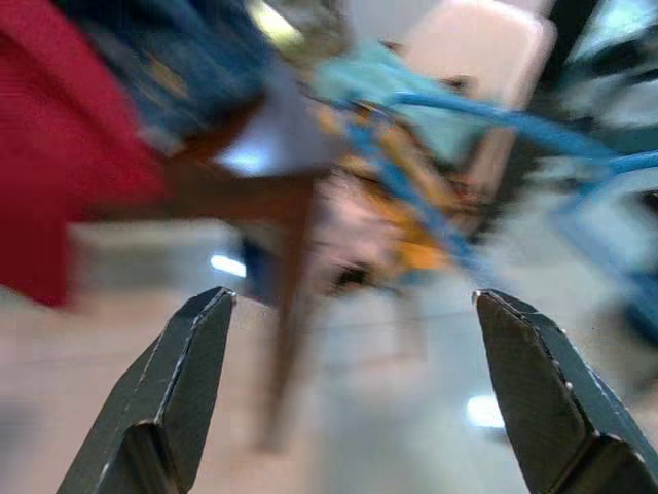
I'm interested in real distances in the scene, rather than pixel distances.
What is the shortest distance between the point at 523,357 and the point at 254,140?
0.33 m

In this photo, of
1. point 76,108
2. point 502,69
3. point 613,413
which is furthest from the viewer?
point 502,69

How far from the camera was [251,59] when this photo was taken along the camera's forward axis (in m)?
0.45

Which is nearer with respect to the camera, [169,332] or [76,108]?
[169,332]

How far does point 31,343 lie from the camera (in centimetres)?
90.3

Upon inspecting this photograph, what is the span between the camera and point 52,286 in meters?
0.35

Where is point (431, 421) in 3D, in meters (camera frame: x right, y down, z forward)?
(0.209, 0.385, 0.910)

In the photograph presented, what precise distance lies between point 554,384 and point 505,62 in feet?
2.53

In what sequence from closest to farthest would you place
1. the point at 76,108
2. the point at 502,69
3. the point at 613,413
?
the point at 613,413, the point at 76,108, the point at 502,69

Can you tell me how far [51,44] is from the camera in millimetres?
296

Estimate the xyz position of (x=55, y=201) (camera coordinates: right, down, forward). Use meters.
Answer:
(-0.211, -0.033, 0.314)

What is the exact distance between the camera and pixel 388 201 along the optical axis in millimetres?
683

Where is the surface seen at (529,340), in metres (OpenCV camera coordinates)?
(0.041, 0.020, 0.087)

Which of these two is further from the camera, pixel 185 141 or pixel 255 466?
pixel 255 466

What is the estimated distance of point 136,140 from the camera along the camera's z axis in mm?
307

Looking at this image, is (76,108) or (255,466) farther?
(255,466)

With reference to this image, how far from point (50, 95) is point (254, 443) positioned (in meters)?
0.74

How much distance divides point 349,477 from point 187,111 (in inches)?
29.32

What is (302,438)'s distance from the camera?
0.85 meters

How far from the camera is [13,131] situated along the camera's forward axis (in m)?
0.30

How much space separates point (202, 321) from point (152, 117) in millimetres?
304

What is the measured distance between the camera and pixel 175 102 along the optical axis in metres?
0.35

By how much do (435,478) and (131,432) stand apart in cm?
91.1
